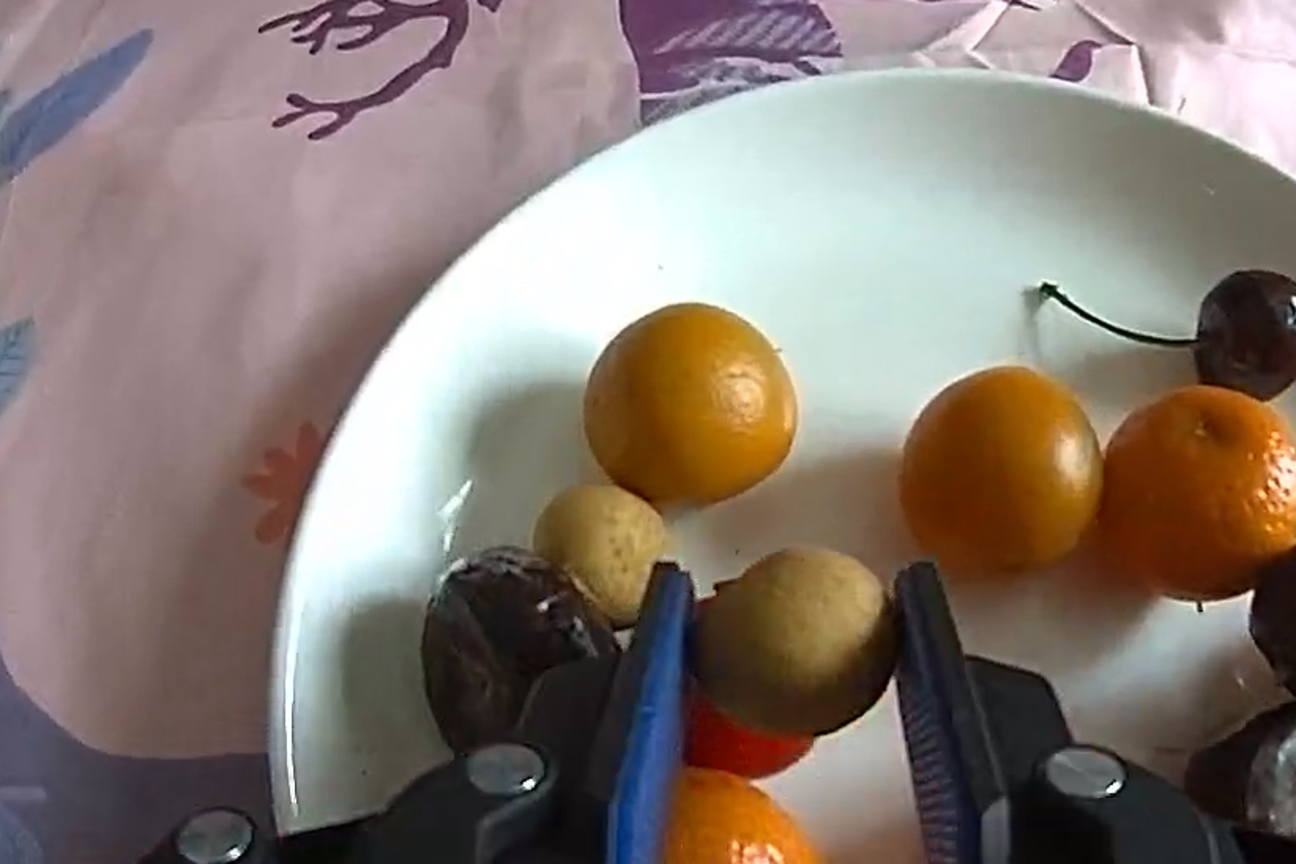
Which way, right or left, should the robot turn its wrist to bring the white plate @ 880,219 to the middle of the picture? right
Taking x to grow rightward, would the offset dx = x_centre - x_object for the white plate @ 880,219 be negative or positive? negative
